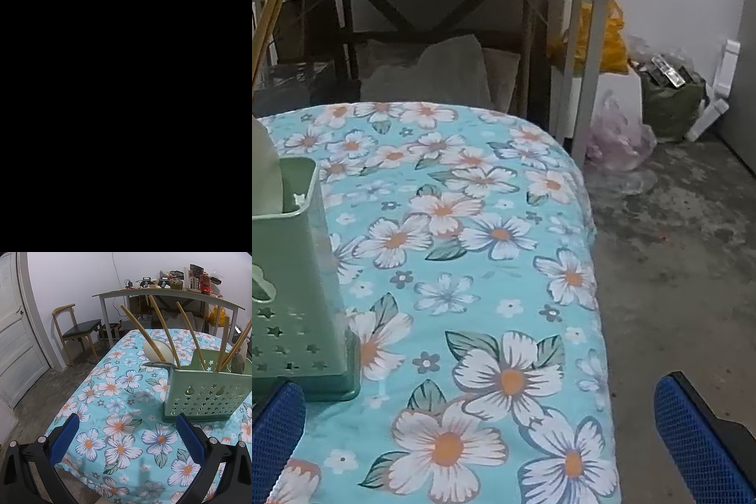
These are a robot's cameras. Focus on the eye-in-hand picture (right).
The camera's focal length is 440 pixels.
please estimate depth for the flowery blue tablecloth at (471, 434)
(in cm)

The flowery blue tablecloth at (471, 434) has a depth from the camera of 23.8 cm.

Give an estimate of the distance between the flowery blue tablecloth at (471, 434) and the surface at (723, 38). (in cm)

Straight-line distance, the flowery blue tablecloth at (471, 434) to the surface at (723, 38): 231.1 cm.

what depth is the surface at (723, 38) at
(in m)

In camera coordinates, the surface at (723, 38) has a depth of 1.833 m.

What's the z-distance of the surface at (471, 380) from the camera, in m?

From the viewpoint of this photo, the surface at (471, 380) is 0.268 m away.

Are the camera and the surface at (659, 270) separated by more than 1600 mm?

no

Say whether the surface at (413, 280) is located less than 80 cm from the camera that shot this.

yes

